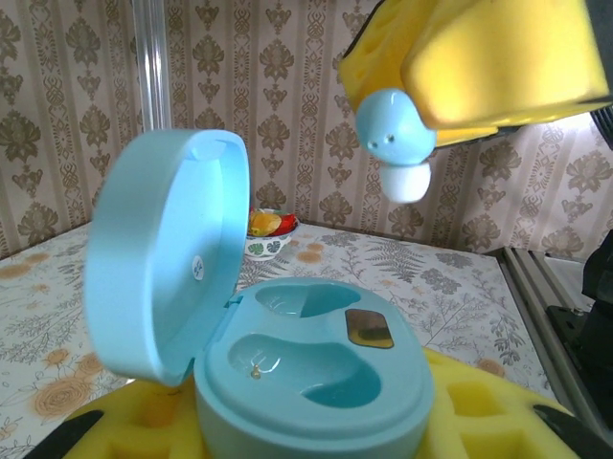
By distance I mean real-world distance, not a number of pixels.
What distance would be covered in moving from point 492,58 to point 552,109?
0.055 feet

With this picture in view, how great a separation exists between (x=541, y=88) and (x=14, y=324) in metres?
0.51

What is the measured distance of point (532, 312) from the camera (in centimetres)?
49.9

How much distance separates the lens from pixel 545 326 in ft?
1.52

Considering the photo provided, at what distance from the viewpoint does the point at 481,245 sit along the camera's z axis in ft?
2.33

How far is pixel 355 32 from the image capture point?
63.9 cm

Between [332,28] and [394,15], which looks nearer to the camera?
[394,15]

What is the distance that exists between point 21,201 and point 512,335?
0.71 m

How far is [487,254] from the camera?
2.345 ft

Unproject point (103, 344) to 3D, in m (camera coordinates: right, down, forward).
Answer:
(-0.028, 0.016, 0.051)

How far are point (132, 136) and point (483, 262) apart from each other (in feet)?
2.33

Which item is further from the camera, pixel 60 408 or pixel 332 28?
pixel 332 28

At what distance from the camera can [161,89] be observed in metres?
0.76

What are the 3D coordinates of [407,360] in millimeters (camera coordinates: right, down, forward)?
(16, 22, 61)

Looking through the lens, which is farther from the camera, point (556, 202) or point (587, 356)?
point (556, 202)

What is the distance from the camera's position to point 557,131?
61.0 centimetres

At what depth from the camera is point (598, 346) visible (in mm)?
387

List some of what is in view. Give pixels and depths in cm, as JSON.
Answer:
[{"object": "bluish earbud", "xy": [393, 134], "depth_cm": 7.9}, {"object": "light-blue charging case", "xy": [316, 368], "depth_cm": 6.5}]
